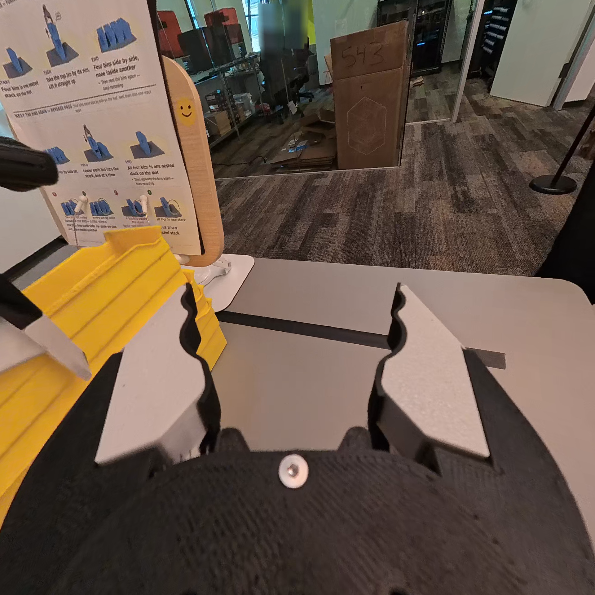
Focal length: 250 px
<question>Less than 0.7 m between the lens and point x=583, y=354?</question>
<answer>yes</answer>
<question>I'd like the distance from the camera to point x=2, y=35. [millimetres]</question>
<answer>about 301 mm</answer>
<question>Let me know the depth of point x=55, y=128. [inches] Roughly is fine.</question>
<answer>about 13 in</answer>
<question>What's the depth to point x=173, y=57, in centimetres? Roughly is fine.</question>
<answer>about 301 cm</answer>
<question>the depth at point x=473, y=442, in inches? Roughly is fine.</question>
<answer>about 2 in</answer>
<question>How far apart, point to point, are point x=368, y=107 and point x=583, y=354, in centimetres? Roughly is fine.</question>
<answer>about 245 cm</answer>
